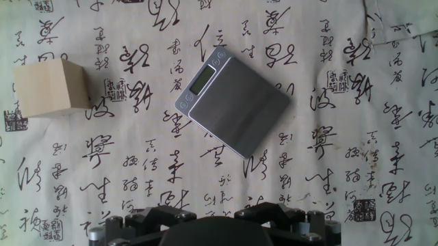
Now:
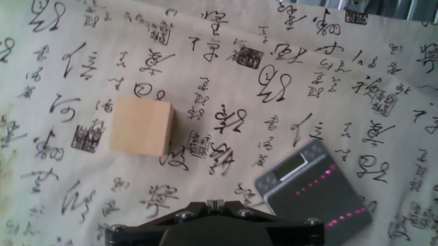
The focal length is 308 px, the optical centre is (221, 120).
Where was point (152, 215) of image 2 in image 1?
[96, 165]
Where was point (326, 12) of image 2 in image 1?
out of view
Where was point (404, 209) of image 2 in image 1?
[321, 81]
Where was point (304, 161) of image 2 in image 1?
[215, 70]
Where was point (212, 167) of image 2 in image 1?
[135, 106]
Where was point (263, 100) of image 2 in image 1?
[160, 29]
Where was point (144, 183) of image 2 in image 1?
[79, 140]
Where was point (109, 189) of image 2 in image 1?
[51, 155]
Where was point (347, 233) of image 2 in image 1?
[272, 119]
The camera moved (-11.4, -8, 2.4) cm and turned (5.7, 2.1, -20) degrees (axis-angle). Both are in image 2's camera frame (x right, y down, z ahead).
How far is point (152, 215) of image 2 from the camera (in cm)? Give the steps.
In image 1: (96, 165)
Lens distortion: small
Without the rotation = (96, 165) rotated by (-5.7, -2.1, 20) degrees = (68, 148)
Disparity in x = 68 - 152 = -84 px
Pixels from centre = 68 - 221 = -153 px
Depth = (focal length * move right - pixels from centre * move ahead) / disparity = (308 * (-11.4) - (-153) * 2.4) / (-84) = (-3511.2 - (-367.2)) / (-84) = -3144 / (-84) = 37.4 cm
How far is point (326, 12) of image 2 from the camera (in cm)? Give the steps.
In image 1: out of view, so can't triangulate
Estimated depth ≈ 42.2 cm
